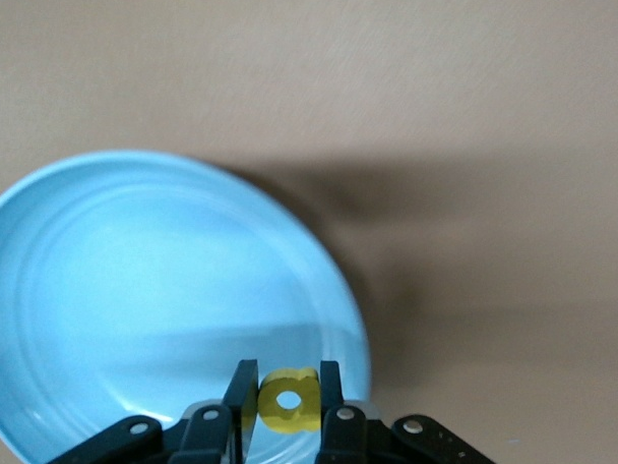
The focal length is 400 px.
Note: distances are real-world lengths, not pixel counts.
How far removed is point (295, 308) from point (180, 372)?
0.233 feet

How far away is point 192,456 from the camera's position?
0.091 metres

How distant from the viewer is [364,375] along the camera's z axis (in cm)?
17.2

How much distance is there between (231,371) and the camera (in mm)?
196

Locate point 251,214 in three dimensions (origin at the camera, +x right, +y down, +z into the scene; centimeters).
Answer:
(-2.5, -0.8, 16.9)

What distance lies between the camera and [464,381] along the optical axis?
193 millimetres

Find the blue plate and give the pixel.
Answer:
[136,291]

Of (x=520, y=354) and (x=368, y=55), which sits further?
(x=520, y=354)

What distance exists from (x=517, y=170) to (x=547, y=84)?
3.5 centimetres

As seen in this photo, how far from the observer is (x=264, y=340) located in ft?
0.624

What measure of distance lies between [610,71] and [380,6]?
9.4 cm

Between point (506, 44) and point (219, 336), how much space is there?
17.9cm

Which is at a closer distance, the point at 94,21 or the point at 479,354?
the point at 94,21

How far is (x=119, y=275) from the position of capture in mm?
190

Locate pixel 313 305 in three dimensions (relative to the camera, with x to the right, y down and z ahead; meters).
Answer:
(0.002, 0.034, 0.180)

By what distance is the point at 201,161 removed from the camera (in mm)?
179

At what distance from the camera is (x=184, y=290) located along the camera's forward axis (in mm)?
189
